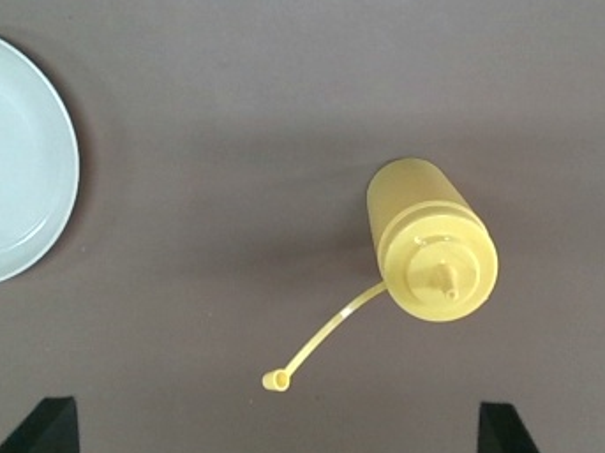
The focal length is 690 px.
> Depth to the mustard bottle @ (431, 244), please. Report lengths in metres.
0.355 m
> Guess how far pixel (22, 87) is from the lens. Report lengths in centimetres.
50.1 cm
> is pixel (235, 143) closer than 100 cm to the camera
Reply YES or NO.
YES
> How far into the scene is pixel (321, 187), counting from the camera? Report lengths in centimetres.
52.2 cm
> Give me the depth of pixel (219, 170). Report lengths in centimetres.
52.2 cm
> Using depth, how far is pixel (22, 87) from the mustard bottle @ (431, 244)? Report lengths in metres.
0.329 m
